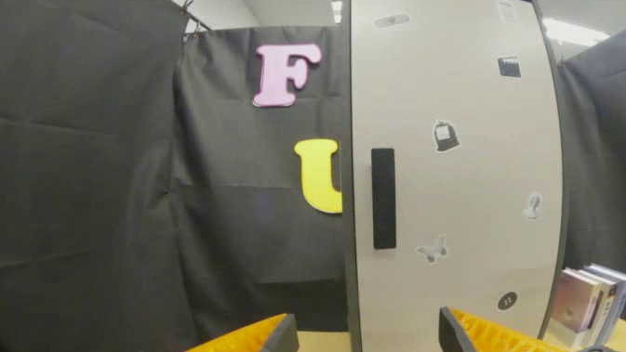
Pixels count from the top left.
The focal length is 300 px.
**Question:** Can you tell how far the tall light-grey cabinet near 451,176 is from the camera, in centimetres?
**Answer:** 37.2 centimeters.

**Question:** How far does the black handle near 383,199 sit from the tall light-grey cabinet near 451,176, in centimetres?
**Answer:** 10.1 centimeters.

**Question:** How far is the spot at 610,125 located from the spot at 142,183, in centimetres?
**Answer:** 190.4 centimeters.

